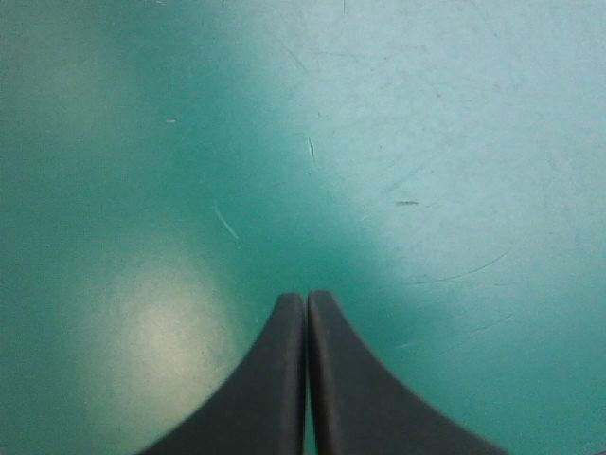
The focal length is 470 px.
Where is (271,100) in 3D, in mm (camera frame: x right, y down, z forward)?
(-13, -50, 225)

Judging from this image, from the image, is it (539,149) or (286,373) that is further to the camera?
(539,149)

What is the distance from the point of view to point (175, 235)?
22.3 centimetres

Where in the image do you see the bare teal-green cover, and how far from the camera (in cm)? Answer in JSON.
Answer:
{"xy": [398, 142], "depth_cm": 21.7}

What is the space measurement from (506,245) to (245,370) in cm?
16.2

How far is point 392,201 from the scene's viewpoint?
0.21 metres

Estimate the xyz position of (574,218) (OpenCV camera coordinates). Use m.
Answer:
(0.120, 0.006, 0.207)

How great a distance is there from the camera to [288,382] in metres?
0.08

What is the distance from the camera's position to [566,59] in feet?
0.70

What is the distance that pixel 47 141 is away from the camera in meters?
0.23

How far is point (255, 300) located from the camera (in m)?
0.22

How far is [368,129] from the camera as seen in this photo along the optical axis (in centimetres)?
21.9

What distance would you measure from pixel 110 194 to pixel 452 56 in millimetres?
175

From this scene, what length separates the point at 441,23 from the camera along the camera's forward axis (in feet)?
0.72

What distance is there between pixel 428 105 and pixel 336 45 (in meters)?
0.05

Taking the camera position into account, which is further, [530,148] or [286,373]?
[530,148]

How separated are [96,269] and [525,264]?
19.7 cm
